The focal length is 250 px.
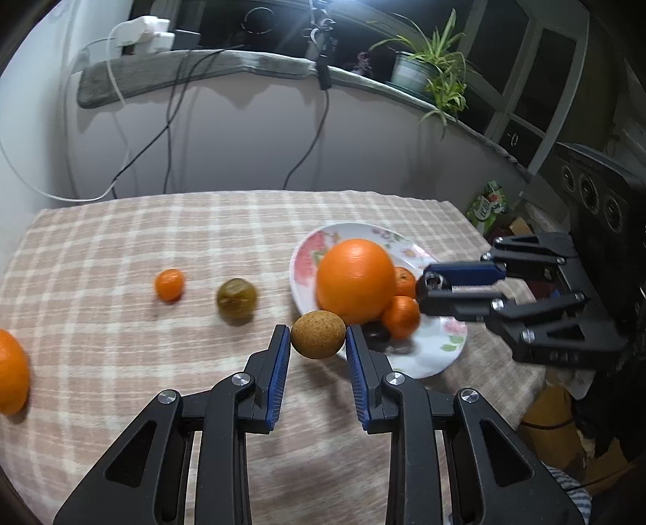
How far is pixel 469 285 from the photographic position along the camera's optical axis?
149 millimetres

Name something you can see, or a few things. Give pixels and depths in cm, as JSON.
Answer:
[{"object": "checked tablecloth", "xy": [121, 242], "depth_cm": 20.3}, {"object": "tiny orange fruit", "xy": [170, 284], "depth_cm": 17.5}, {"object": "small brown fruit", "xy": [318, 334], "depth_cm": 11.4}, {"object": "flowered plate", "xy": [440, 355], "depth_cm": 18.1}]

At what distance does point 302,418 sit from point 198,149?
45.3 cm

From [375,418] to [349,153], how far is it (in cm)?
53.5

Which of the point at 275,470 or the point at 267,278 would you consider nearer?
the point at 275,470

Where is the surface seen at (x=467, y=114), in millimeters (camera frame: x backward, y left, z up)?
(-1274, -1064, 1097)

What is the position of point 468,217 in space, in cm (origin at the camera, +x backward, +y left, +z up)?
(-80.4, -57.2, 19.4)

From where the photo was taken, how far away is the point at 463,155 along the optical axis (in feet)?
1.966

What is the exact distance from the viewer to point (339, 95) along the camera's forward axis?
1.286 feet

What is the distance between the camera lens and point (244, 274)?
0.225 m

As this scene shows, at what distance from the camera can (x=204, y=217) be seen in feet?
0.870

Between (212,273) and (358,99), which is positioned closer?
(212,273)

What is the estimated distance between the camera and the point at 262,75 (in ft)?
1.032

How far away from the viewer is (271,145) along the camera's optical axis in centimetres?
43.5

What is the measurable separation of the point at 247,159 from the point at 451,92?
1.411 feet

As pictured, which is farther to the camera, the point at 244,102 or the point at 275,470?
the point at 244,102

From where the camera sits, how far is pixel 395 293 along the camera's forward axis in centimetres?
20.1

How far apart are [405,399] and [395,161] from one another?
1.978 feet
